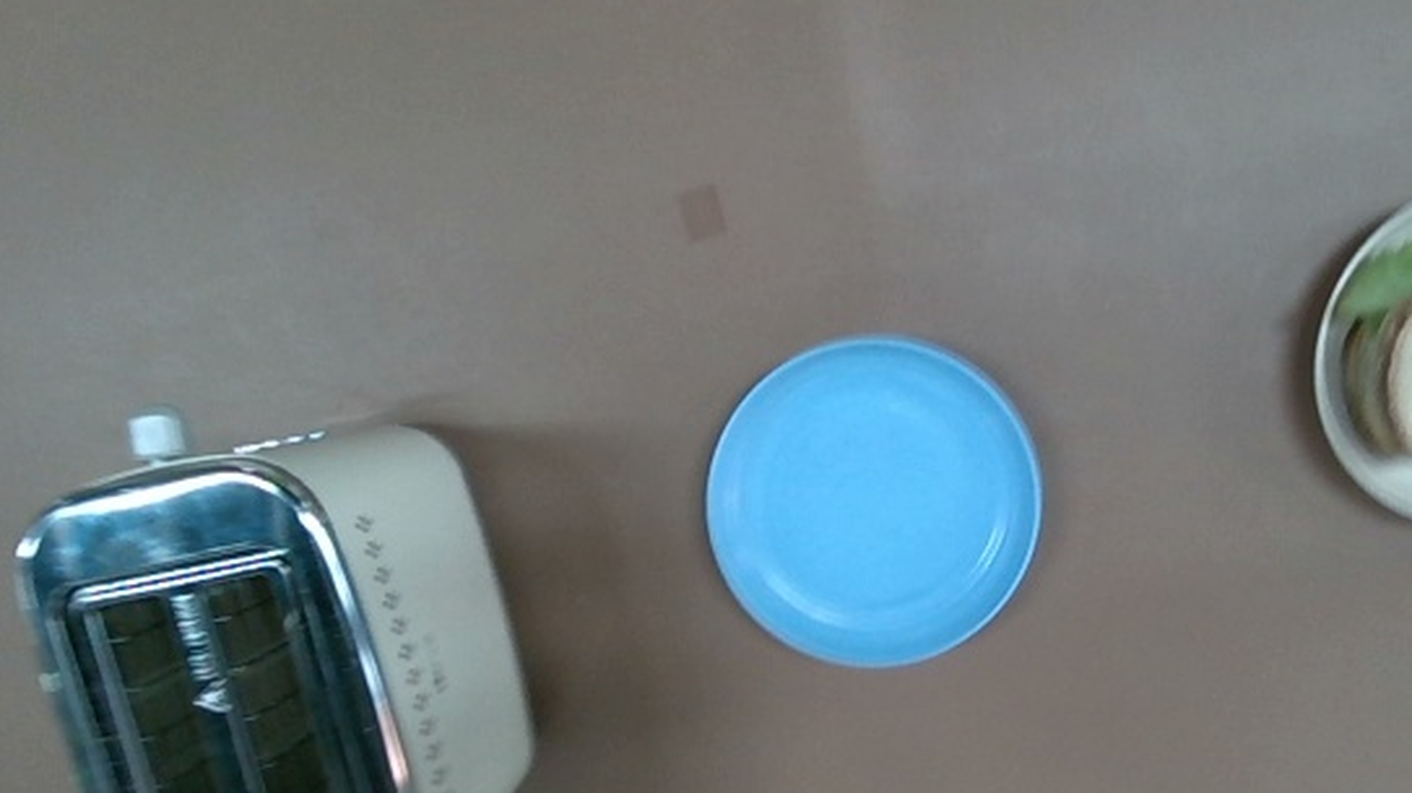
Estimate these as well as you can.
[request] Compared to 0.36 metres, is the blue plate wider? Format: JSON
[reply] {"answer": false}
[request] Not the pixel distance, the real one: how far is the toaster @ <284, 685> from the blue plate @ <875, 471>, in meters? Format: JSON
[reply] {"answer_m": 0.337}
